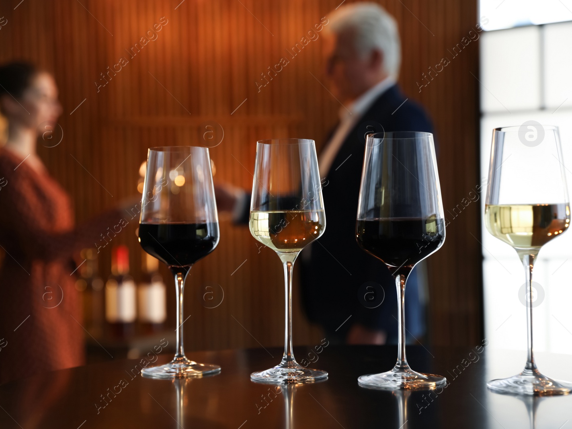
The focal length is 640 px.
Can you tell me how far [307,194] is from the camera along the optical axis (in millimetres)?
866

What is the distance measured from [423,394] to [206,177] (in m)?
0.43

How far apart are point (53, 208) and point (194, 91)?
67.9 inches

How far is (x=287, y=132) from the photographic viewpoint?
3750mm

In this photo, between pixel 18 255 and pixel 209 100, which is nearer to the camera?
pixel 18 255

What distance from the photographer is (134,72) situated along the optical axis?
3.81 metres

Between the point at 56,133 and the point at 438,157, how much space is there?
2211 millimetres

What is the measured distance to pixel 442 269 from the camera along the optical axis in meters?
3.56

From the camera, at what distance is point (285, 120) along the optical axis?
12.3 ft

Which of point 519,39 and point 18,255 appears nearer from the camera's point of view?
point 18,255

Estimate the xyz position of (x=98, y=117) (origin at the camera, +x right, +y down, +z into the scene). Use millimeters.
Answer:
(-1115, -579, 3832)

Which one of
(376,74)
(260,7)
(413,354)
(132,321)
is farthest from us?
(260,7)

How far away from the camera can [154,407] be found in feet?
2.14

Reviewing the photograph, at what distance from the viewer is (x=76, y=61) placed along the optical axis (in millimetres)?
3786

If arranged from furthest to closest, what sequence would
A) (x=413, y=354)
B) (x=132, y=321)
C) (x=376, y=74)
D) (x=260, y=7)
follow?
1. (x=260, y=7)
2. (x=132, y=321)
3. (x=376, y=74)
4. (x=413, y=354)

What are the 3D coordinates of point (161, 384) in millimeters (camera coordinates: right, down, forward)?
(-149, 204, 771)

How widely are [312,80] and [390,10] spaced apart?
0.58 m

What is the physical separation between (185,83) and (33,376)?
316cm

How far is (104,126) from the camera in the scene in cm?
381

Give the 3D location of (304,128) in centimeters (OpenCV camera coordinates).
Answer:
(11, -50, 374)

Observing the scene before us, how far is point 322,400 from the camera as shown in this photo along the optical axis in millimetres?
671

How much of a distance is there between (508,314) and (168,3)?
2.62m

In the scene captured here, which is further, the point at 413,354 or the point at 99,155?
the point at 99,155
